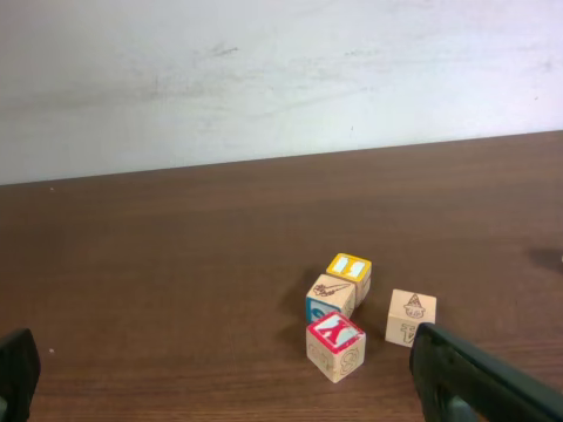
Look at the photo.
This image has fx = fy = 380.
The picture block at (329, 292) closer than 50 cm to the fingertips?
Yes.
